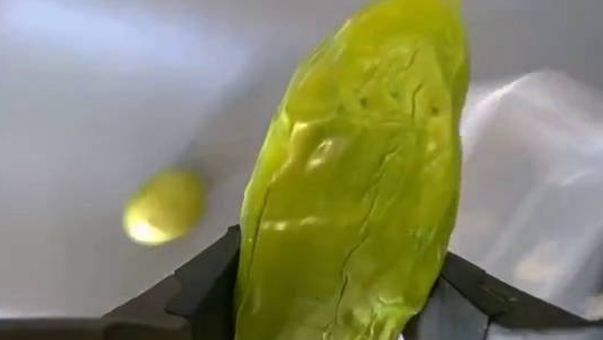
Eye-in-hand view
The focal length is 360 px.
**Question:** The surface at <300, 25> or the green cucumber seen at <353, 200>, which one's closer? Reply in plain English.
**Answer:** It's the green cucumber seen at <353, 200>.

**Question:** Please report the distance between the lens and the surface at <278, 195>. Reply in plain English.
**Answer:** Depth: 2.7 inches.

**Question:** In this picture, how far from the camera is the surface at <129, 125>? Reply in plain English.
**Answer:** Somewhere near 10.2 inches.

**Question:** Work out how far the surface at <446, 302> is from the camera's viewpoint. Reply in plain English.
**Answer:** I'd say 2.7 inches.

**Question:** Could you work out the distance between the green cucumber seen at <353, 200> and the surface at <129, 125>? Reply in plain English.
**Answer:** approx 9.3 inches

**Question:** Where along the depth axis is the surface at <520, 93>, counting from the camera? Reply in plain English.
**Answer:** About 11.4 inches.

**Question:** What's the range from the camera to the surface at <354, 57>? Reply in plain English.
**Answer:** 2.8 inches, roughly.

